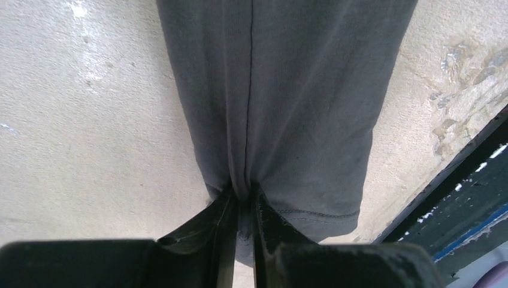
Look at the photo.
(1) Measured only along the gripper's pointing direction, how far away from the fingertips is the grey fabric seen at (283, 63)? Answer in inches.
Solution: ~0.6 in
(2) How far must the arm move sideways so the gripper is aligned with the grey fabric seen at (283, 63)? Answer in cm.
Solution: right by 1.8 cm
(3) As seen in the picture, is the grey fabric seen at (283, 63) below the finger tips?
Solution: no
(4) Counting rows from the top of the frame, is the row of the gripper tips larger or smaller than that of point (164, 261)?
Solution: smaller
